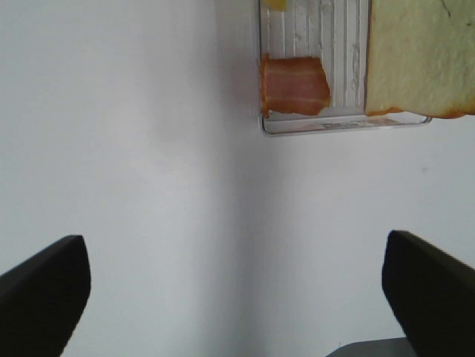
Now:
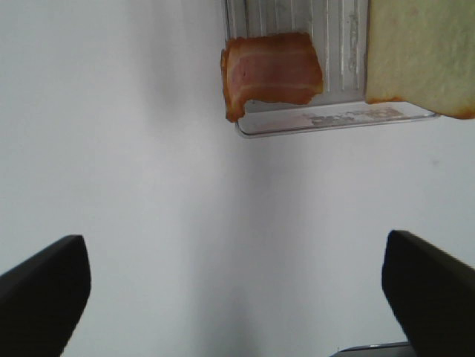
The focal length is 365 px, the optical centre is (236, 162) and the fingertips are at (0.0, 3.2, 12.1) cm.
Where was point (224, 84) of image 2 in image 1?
[262, 85]
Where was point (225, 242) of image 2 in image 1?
[240, 239]
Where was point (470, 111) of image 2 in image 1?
[454, 111]
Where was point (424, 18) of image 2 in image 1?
[415, 44]
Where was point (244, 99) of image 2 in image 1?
[266, 108]
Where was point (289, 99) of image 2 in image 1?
[302, 110]
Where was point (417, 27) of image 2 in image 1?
[409, 51]
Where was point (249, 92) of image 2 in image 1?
[270, 103]
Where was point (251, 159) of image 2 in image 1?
[269, 160]
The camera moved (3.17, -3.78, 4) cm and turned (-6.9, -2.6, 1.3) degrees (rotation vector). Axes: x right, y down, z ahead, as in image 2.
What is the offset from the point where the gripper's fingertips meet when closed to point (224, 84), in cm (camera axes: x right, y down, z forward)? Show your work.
Match in image 1: (262, 85)
Lens distortion: small
With the camera's turn undone = (262, 85) rotated by (6.9, 2.6, -1.3) degrees = (278, 36)
Shift in x = 278 - 224 = 54 px
Pixels from centre = 278 - 236 = 42 px
Depth = (focal length × move right - pixels from centre × move ahead) / shift = (365 × 3.17 - 42 × 4) / 54 = (1157.05 - 168) / 54 = 989.05 / 54 = 18.3 cm
Right of the camera = (x - centre x) × depth / focal length = (224 - 236) × 18.3 / 365 = -0.6 cm
Down from the camera = (y - centre y) × depth / focal length = (84 - 162) × 18.3 / 365 = -3.9 cm
Offset = (right, down, depth) - fingertips = (-0.6, -3.9, 18.3) - (0.0, 3.2, 12.1) = (-0.6, -7.1, 6.2) cm
Between the fingers? no
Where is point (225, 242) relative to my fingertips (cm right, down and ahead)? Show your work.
Match in image 1: (240, 239)
Lens distortion: small
With the camera's turn undone = (240, 239) rotated by (6.9, 2.6, -1.3) degrees = (258, 194)
Shift in y = 194 - 242 = -48 px
Pixels from centre = 194 - 162 = 32 px
Depth = (focal length × move down - pixels from centre × move ahead) / shift = (365 × (-3.78) - 32 × 4) / (-48) = (-1379.7 - 128) / (-48) = -1507.7 / (-48) = 31.4 cm
Right of the camera = (x - centre x) × depth / focal length = (225 - 236) × 31.4 / 365 = -0.9 cm
Down from the camera = (y - centre y) × depth / focal length = (242 - 162) × 31.4 / 365 = 6.9 cm
Offset = (right, down, depth) - fingertips = (-0.9, 6.9, 31.4) - (0.0, 3.2, 12.1) = (-0.9, 3.7, 19.3) cm
Between the fingers? no
